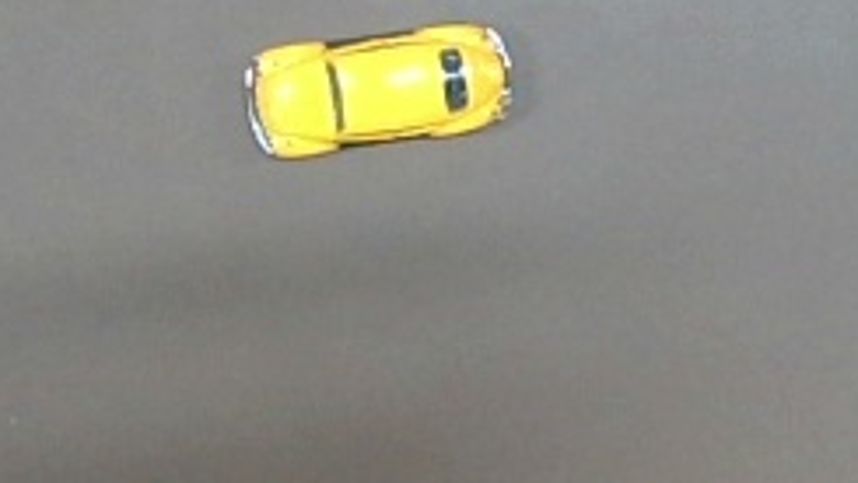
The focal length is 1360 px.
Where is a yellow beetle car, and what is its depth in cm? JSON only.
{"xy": [421, 85], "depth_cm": 55.9}
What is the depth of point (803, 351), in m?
0.61
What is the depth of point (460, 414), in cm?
61.5
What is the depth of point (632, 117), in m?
0.59
